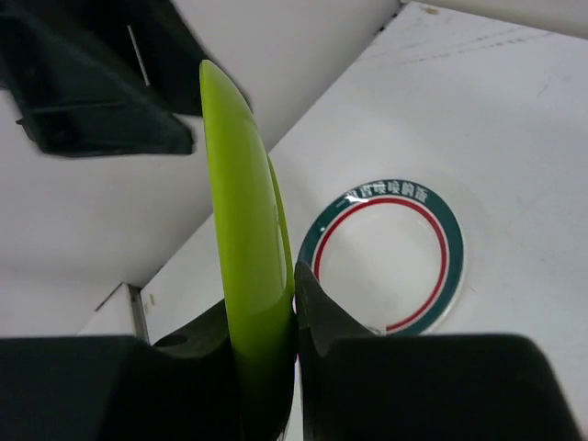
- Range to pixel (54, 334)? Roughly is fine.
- 72 cm
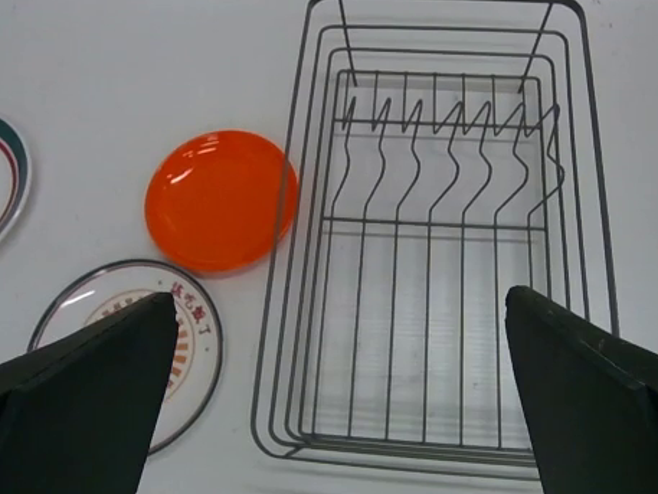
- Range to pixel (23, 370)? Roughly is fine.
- 10 cm
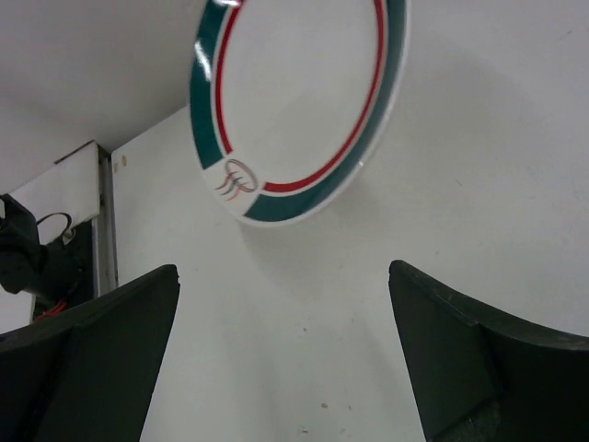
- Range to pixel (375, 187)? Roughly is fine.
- 40 cm
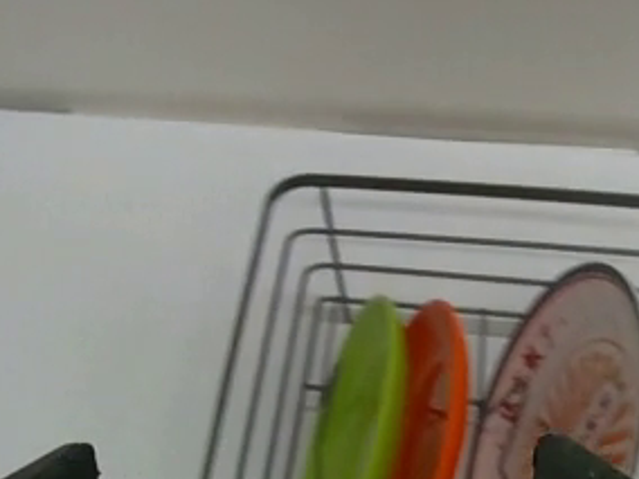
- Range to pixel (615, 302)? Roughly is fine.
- 38 cm
